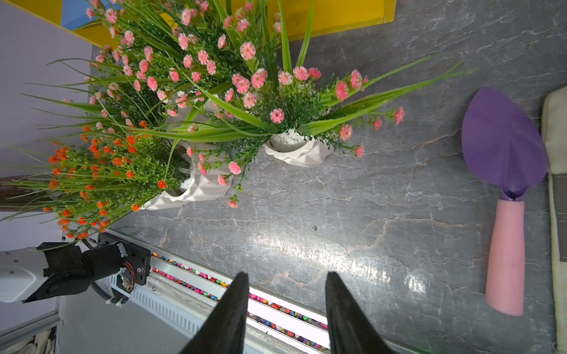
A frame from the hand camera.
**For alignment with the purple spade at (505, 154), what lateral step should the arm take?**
Compared with the fingertips, the purple spade at (505, 154) sits off to the side by 207 mm right.

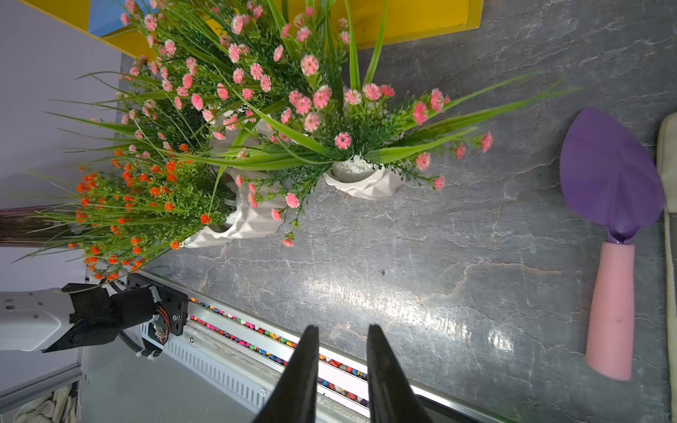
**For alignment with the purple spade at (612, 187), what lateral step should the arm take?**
Compared with the fingertips, the purple spade at (612, 187) sits off to the side by 214 mm right.

